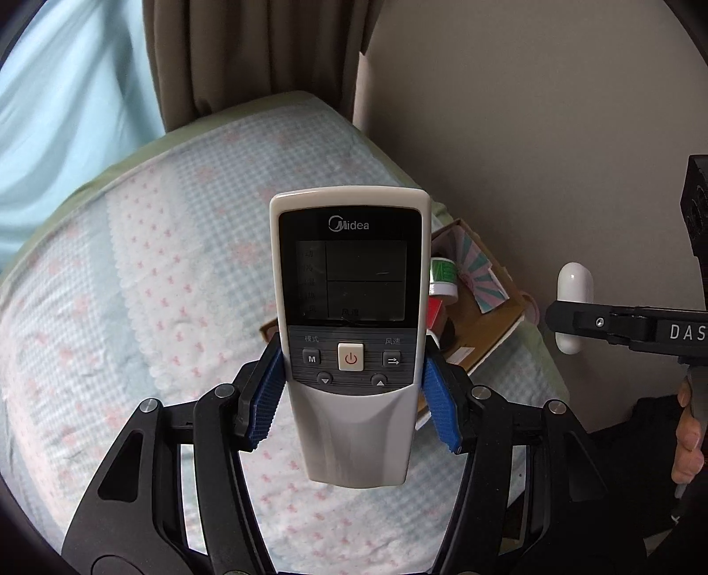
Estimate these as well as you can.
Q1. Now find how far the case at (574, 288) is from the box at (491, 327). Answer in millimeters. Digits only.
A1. 240

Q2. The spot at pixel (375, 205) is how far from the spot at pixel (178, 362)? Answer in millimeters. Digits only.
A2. 388

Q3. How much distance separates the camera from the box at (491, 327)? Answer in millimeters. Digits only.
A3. 345

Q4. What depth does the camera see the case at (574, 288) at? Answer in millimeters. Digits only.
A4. 124

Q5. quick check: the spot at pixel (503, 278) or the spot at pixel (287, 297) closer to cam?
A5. spot at pixel (287, 297)

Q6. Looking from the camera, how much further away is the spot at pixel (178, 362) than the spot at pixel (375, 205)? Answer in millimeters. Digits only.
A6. 237

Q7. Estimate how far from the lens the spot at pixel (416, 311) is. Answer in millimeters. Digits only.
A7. 92

